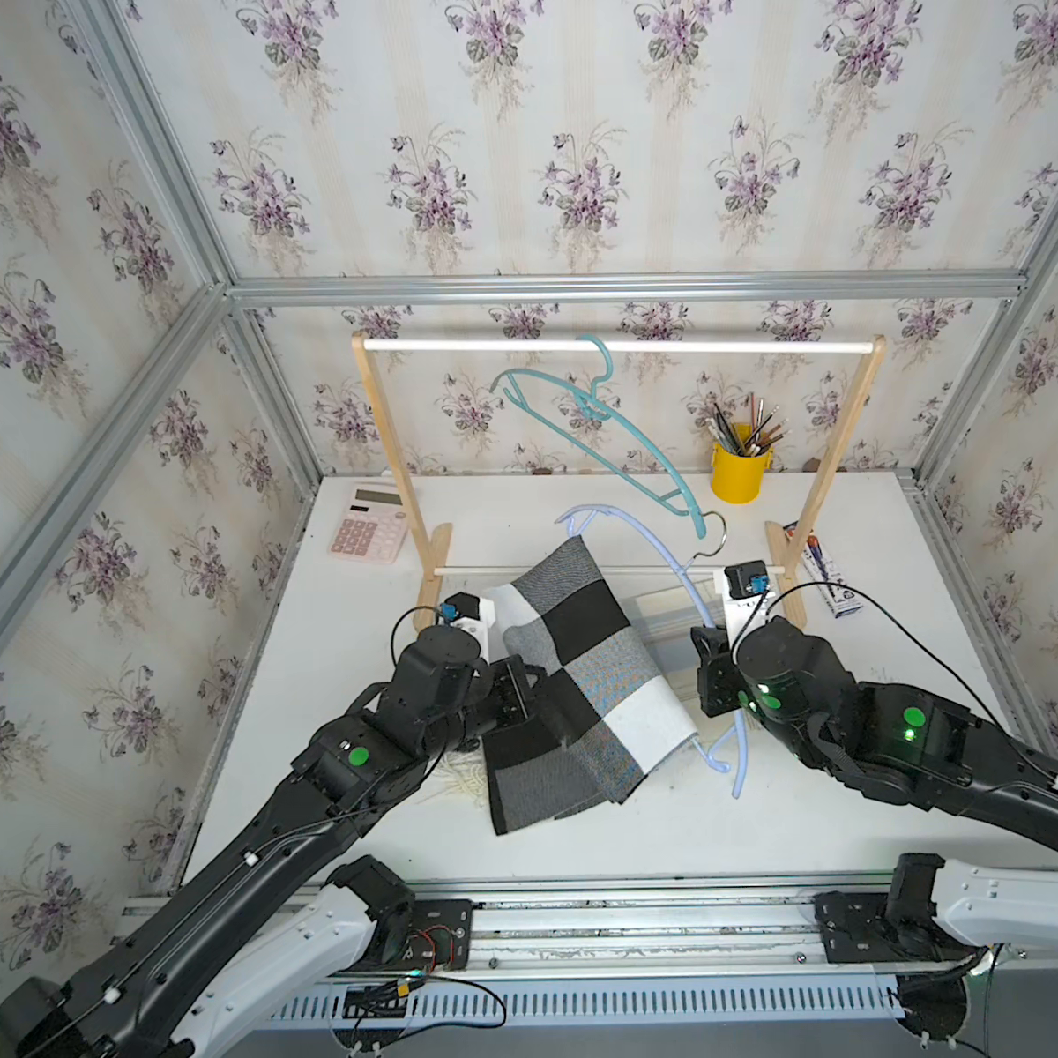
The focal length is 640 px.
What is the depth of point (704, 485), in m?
1.227
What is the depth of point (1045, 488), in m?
0.985
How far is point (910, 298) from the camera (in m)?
1.024
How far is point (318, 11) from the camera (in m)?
0.734
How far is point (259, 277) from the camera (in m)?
0.964
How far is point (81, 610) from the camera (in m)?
0.725
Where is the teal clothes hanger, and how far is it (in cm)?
(665, 501), 81.9 cm
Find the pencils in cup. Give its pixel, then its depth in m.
(763, 431), 1.141 m
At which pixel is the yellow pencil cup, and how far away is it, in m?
(737, 479), 1.167 m
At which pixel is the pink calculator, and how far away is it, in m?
(370, 525), 1.129 m
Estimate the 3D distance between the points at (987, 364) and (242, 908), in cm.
121.1
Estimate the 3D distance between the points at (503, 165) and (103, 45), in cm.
45.3
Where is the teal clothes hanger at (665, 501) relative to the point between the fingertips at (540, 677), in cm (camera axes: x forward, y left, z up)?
7.0, -15.3, 20.9
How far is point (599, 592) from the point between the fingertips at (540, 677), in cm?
12.5
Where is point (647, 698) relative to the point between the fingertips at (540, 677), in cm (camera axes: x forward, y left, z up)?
-2.9, -12.3, -1.7
